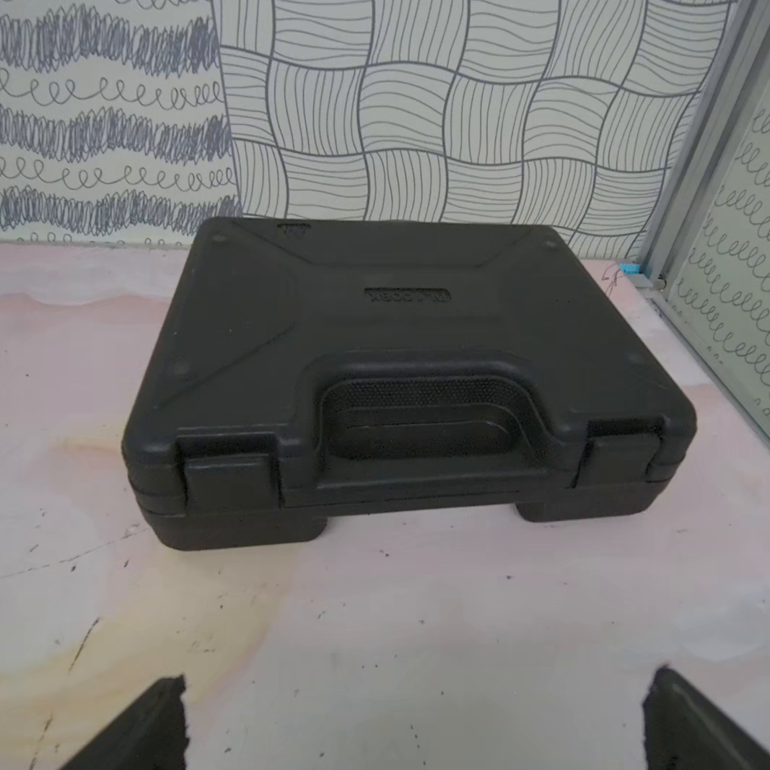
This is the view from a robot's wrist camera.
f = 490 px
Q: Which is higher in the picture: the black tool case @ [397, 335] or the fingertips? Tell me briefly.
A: In the picture, the black tool case @ [397, 335] appears higher than the fingertips.
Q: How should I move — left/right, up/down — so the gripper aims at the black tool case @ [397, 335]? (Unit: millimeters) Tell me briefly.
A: Approximately 8 millimetres left and 22 millimetres up.
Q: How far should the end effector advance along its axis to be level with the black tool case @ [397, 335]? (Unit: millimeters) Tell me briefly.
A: Estimated 154 millimetres.
